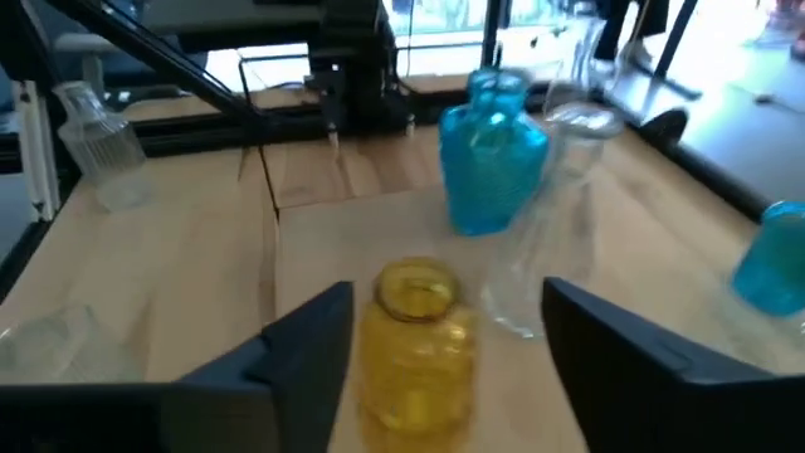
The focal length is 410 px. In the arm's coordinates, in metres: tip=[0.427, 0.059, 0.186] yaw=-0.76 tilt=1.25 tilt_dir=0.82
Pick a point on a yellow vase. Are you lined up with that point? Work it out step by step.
Yellow vase: pixel (421, 334)
Where the gripper would land if lowered straight down: below the picture
Offset right in the picture ≈ -0.006 m
Offset up in the picture ≈ 0.026 m
Picture right, in the arm's axes = (cos(yaw), sin(yaw)) = (cos(-0.76), sin(-0.76)) = (0.725, -0.689)
Picture up, in the arm's axes = (-sin(yaw), cos(yaw)) = (0.689, 0.725)
Move = offset right · picture right + offset up · picture up = -0.006 · (0.725, -0.689) + 0.026 · (0.689, 0.725) = (0.014, 0.023) m
Target = tip + move = (0.427, 0.059) + (0.014, 0.023) = (0.441, 0.082) m
Length of the move = √(0.014² + 0.023²) = 0.027 m
Lined up (within 0.02 m)? 0.027 ≥ 0.02, so no
